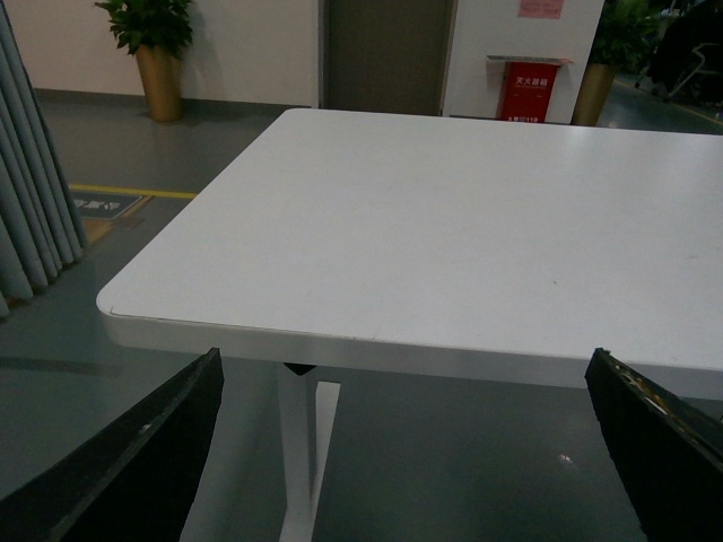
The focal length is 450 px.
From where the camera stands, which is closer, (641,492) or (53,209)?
(641,492)

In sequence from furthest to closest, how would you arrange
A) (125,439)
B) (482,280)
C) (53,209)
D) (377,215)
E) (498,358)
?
(53,209) > (377,215) > (482,280) > (498,358) > (125,439)

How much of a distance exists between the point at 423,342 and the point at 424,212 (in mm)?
201

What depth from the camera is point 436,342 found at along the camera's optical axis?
0.27 m

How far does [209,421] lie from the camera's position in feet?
0.31

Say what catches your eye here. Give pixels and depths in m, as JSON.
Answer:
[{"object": "table", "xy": [452, 237], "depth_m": 0.398}]

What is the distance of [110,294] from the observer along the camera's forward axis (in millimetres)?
300

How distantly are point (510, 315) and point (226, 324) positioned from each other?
184 millimetres

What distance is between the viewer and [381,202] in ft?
1.51

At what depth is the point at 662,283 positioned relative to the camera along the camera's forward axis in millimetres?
347

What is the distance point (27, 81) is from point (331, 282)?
1.73 m

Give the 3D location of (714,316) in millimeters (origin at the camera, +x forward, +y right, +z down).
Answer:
(310, 245, 27)

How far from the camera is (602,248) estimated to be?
394 mm

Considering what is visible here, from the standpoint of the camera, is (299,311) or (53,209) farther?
(53,209)

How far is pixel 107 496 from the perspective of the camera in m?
0.06

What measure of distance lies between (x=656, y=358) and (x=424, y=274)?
6.20 inches

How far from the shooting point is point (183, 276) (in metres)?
0.33

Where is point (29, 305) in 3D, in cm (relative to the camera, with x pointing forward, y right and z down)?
(155.9, -115.8, 9.8)
